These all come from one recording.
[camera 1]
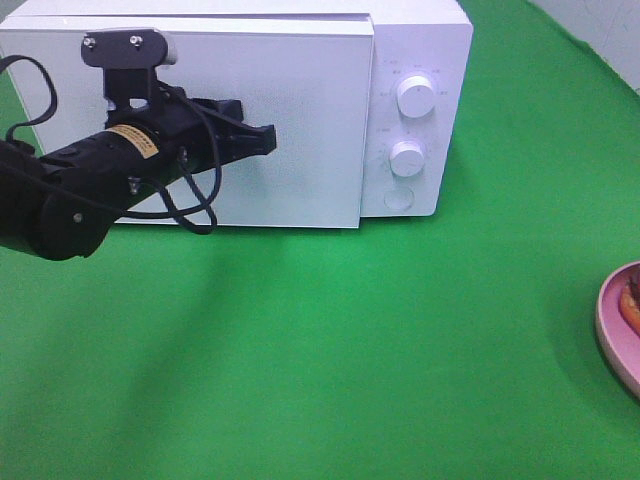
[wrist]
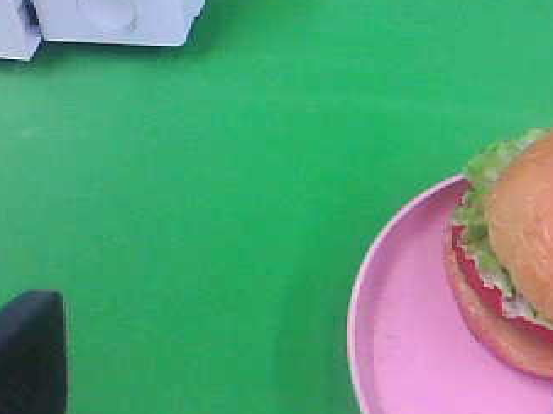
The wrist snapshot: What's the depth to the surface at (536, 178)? 344 millimetres.
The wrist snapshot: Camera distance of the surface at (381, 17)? 561 millimetres.
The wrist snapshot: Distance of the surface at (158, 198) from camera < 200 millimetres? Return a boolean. False
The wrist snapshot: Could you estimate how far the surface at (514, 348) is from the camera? 367 millimetres.
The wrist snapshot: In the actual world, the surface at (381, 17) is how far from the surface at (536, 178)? 249 millimetres.
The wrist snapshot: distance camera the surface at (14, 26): 541 millimetres.
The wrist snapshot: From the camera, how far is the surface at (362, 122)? 498 millimetres.
